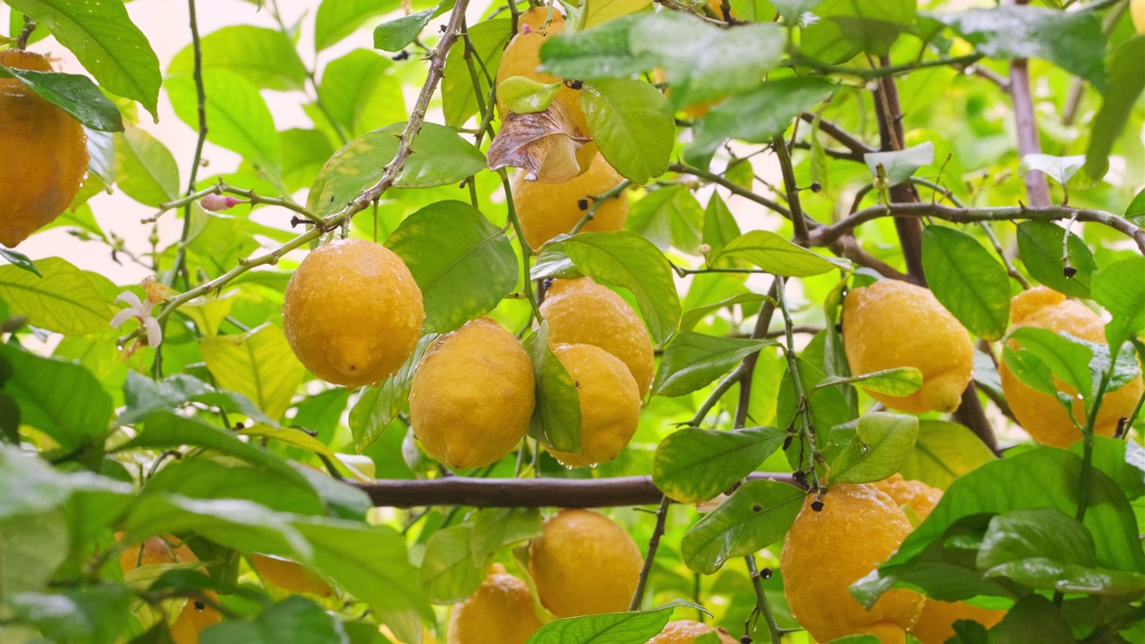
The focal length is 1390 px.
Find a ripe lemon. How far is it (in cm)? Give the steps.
Pixel: (845, 563)
Edges: (839, 485), (851, 634)
Apparent span = sqrt((851 - 839)^2 + (634 - 485)^2) = 149 px
Actual span: about 7.3 cm
Distance = focal length * actual span / apparent span = 1390 * 7.3 / 149 = 68.1 cm
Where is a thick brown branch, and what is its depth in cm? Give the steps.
Pixel: (521, 493)
Edges: (356, 486), (793, 483)
Apparent span = sqrt((793 - 356)^2 + (486 - 483)^2) = 437 px
Actual span: about 27.3 cm
Distance = focal length * actual span / apparent span = 1390 * 27.3 / 437 = 86.8 cm
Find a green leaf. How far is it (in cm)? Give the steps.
Pixel: (380, 150)
Edges: (311, 187), (479, 150)
Apparent span = sqrt((479 - 311)^2 + (187 - 150)^2) = 172 px
Actual span: about 8.4 cm
Distance = focal length * actual span / apparent span = 1390 * 8.4 / 172 = 67.9 cm
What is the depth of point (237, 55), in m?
1.160
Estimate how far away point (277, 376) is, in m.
0.902
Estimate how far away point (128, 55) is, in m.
0.709
